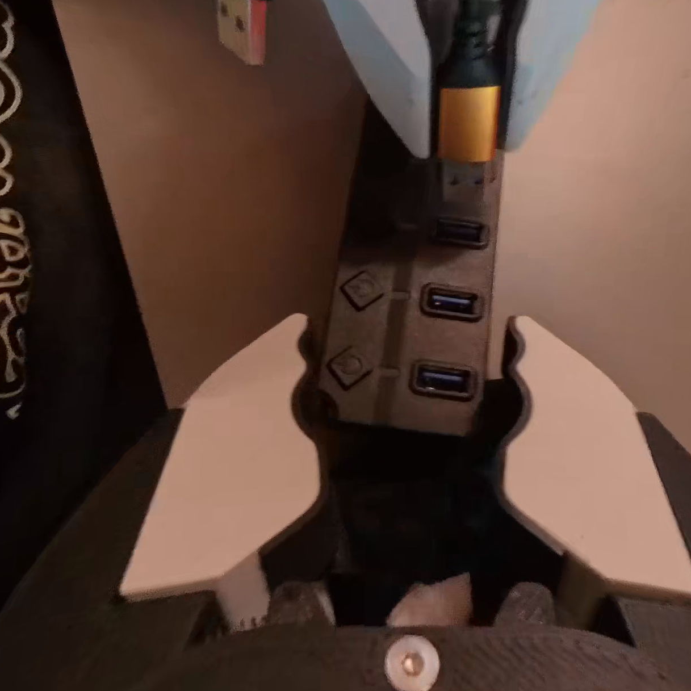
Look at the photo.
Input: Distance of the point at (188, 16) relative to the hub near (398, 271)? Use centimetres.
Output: 14.3
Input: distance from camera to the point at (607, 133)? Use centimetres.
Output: 16.6
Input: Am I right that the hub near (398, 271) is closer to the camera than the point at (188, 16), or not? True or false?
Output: true
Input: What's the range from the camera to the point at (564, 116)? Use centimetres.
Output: 16.9
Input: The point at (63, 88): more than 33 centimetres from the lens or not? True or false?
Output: false
